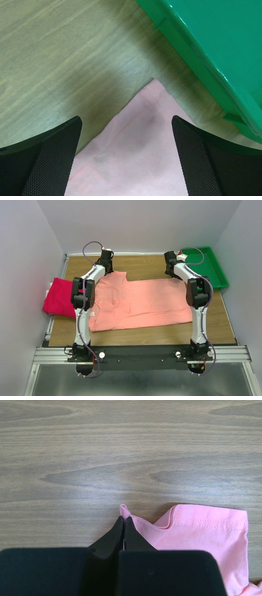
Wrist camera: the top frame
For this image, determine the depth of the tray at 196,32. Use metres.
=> Approximately 0.109m
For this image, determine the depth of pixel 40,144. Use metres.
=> Approximately 0.085m
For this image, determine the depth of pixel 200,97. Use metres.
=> Approximately 0.184m
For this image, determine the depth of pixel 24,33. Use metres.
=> Approximately 0.149m
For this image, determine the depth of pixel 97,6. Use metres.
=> Approximately 0.156m
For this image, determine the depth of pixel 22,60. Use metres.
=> Approximately 0.151m
